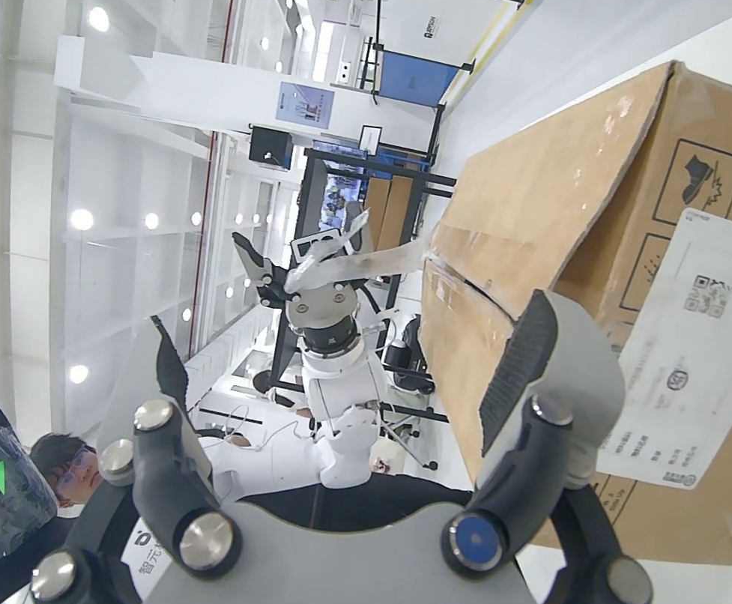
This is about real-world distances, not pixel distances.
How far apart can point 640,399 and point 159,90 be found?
5064mm

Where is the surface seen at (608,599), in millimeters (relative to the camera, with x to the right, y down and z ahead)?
(42, 51, 63)

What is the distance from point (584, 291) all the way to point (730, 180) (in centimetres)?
7.5

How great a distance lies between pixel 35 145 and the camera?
351.4 centimetres

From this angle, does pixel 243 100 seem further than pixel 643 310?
Yes

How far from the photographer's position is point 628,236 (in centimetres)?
15.1

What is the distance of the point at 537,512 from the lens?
0.06 metres

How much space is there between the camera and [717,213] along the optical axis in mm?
146

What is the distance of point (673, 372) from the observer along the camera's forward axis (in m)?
0.17

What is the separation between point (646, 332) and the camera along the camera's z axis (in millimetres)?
163

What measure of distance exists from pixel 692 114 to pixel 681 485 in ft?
0.60

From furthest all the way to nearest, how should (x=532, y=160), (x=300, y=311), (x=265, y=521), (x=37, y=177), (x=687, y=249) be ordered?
1. (x=37, y=177)
2. (x=300, y=311)
3. (x=532, y=160)
4. (x=687, y=249)
5. (x=265, y=521)

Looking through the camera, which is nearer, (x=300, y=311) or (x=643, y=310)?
(x=643, y=310)

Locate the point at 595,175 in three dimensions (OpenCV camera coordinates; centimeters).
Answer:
(10.4, -5.6, 16.0)

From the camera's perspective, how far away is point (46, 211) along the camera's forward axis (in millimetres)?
3625

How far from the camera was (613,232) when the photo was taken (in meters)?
0.16

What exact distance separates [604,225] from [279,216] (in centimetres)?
664.1
